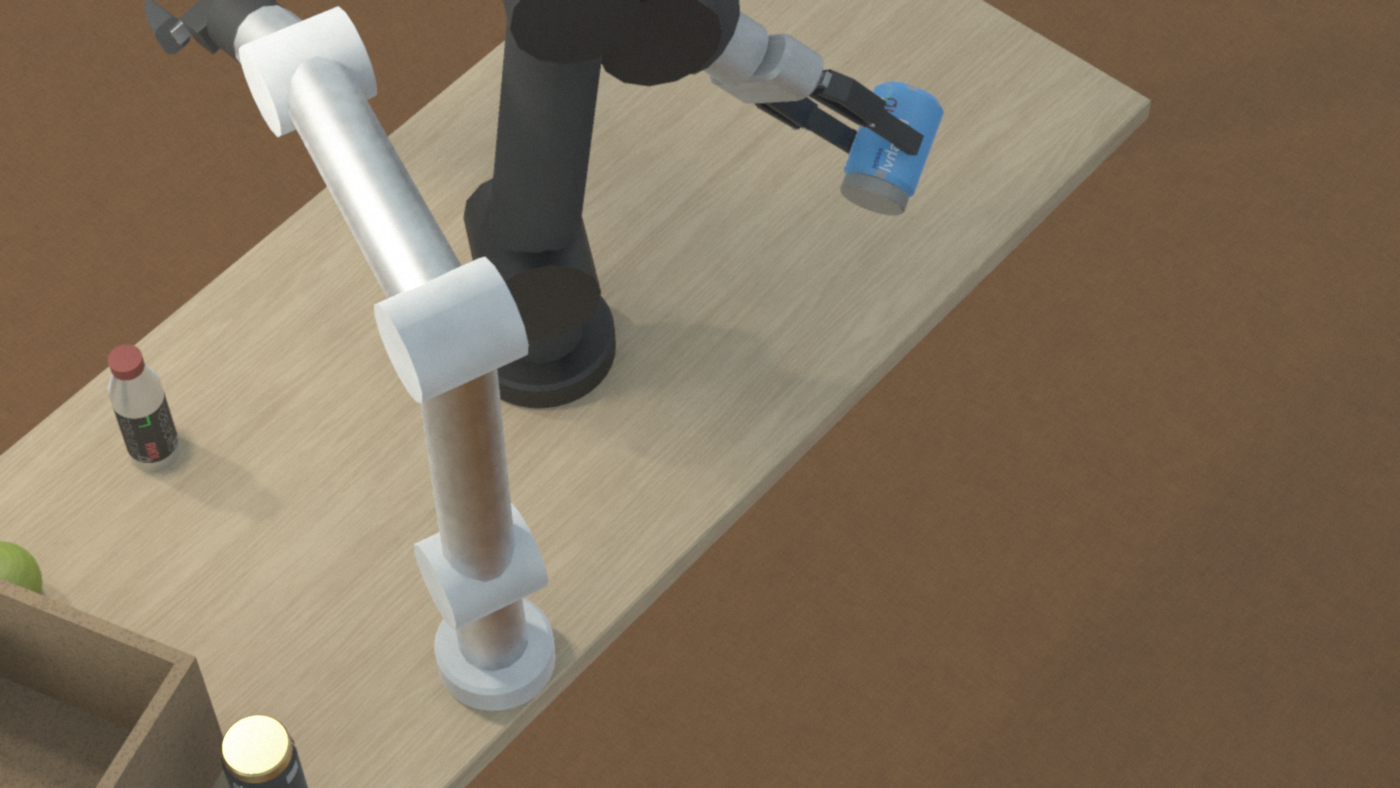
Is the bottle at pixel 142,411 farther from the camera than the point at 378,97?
No.
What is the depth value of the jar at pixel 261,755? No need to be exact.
About 7 feet.
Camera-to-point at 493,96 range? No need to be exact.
About 9 feet.
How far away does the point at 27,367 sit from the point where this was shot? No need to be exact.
About 12 feet.
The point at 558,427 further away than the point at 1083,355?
No.
